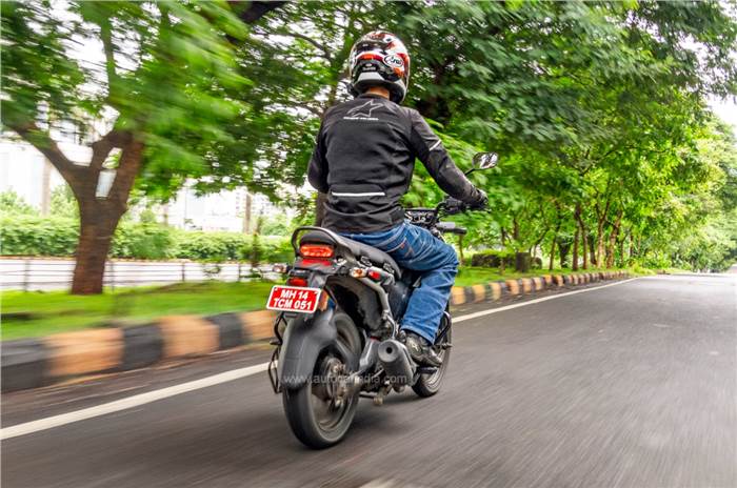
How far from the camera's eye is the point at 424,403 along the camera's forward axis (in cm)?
381

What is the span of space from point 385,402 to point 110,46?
3236 mm

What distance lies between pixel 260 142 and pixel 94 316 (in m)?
3.11

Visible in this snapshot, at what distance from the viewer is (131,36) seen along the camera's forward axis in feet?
13.6

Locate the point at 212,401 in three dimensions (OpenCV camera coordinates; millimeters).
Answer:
(-917, 923, 3689)

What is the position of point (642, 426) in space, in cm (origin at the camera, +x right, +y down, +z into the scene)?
(150, 100, 345)

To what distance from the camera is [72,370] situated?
4148 millimetres

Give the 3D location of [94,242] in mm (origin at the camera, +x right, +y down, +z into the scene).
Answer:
(-2767, -16, 6348)

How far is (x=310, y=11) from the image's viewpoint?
27.0ft

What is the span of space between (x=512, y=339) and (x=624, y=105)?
6.44 m

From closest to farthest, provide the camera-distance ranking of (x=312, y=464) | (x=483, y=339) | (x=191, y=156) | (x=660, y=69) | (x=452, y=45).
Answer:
(x=312, y=464) < (x=191, y=156) < (x=483, y=339) < (x=452, y=45) < (x=660, y=69)

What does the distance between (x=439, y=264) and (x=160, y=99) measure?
2093 millimetres

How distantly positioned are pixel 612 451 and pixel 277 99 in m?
5.84

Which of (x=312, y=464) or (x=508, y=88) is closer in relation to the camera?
(x=312, y=464)

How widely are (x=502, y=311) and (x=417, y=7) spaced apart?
4157 mm

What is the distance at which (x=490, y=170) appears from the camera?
9086 mm

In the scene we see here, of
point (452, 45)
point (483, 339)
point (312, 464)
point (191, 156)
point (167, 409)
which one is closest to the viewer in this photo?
point (312, 464)

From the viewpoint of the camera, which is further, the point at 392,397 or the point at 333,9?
the point at 333,9

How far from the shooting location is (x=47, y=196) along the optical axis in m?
12.3

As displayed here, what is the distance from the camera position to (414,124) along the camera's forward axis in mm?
3316

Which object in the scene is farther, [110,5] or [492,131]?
[492,131]

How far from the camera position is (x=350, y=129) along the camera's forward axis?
327 centimetres

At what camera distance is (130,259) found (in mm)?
6793
